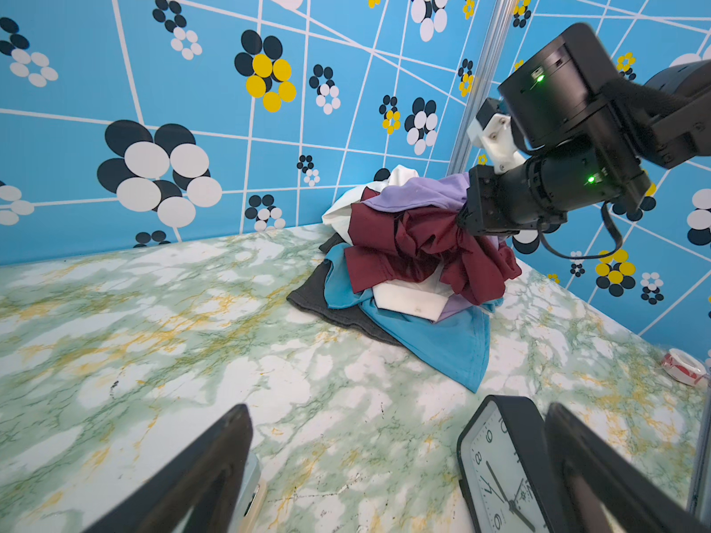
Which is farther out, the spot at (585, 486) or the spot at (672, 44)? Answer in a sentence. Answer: Comparing the spot at (672, 44) and the spot at (585, 486), the more distant object is the spot at (672, 44).
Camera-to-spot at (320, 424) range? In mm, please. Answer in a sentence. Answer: The depth of the spot at (320, 424) is 346 mm.
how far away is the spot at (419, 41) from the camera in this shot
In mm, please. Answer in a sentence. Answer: From where the picture was taken, the spot at (419, 41) is about 638 mm away.
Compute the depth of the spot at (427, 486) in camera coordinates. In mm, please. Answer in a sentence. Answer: The distance between the lens and the spot at (427, 486) is 307 mm.
